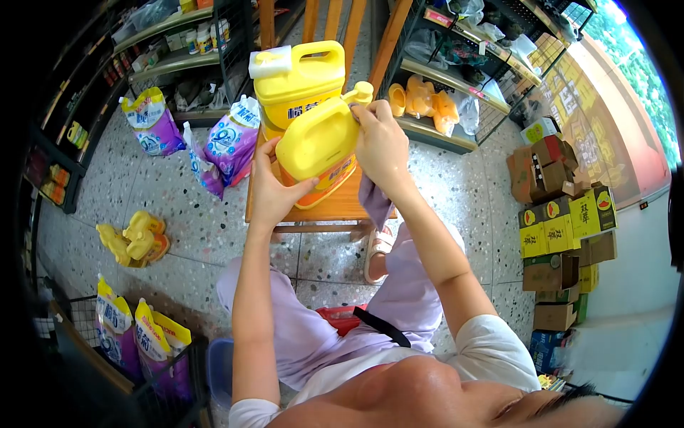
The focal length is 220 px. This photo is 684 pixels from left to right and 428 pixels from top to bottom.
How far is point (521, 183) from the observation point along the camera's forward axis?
1.185 m

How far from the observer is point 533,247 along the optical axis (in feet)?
3.485

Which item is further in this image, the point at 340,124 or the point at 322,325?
the point at 322,325

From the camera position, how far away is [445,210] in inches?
42.59

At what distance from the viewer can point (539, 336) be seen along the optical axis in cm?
100.2

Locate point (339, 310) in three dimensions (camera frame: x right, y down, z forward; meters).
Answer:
(-0.052, 0.380, 0.835)

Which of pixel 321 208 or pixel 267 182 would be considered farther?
pixel 321 208

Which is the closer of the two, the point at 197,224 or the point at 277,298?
the point at 277,298

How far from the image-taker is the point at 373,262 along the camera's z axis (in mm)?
862

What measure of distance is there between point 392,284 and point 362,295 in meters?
0.344

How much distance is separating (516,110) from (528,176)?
851 millimetres

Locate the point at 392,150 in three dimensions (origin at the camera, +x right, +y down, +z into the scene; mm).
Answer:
(53, -89, 279)

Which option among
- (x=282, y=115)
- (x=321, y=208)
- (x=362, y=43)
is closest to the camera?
(x=282, y=115)

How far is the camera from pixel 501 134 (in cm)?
146.8

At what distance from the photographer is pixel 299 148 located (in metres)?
0.280

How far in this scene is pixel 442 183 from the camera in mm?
1112

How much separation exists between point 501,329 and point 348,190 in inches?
16.70

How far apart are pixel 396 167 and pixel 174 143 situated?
114.2 cm

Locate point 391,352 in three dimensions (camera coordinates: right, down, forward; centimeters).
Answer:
(6.0, 20.3, 28.1)

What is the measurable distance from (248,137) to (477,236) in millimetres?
1244

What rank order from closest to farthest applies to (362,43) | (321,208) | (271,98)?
(271,98) → (321,208) → (362,43)

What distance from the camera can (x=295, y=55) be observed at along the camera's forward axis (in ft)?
0.987

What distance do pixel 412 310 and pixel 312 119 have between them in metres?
0.470
